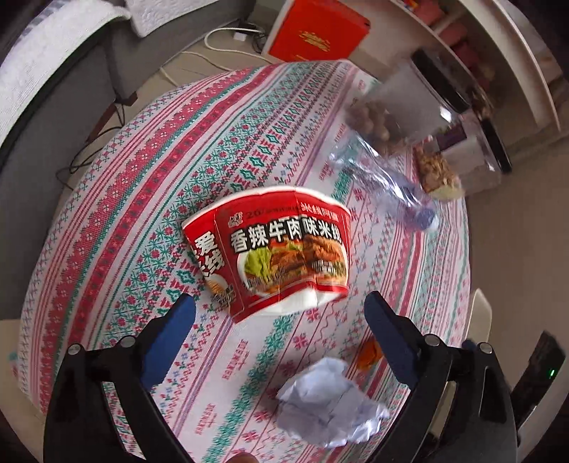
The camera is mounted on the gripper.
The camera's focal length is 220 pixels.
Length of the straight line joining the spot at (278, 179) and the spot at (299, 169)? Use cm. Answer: 2.9 centimeters.
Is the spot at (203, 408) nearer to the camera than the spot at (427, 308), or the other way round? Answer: The spot at (203, 408).
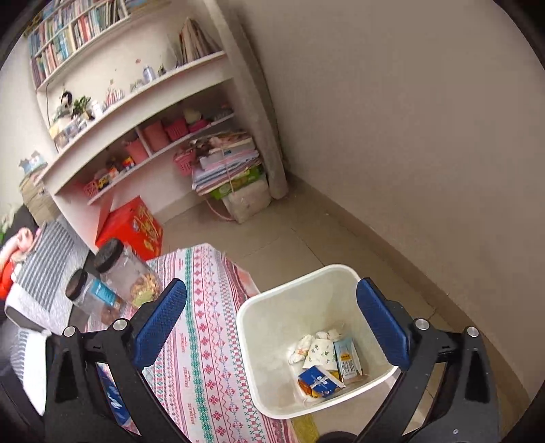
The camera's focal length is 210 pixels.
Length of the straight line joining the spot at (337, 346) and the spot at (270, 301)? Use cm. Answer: 24.0 centimeters.
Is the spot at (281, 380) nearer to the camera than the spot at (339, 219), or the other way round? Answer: The spot at (281, 380).
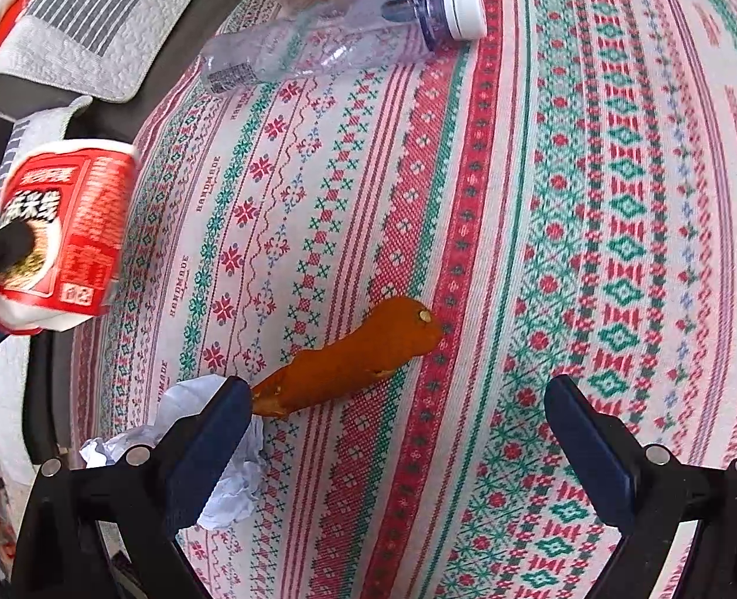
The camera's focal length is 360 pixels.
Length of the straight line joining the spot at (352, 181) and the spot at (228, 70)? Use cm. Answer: 11.7 centimeters.
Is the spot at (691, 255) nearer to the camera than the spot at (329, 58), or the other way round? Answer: The spot at (691, 255).
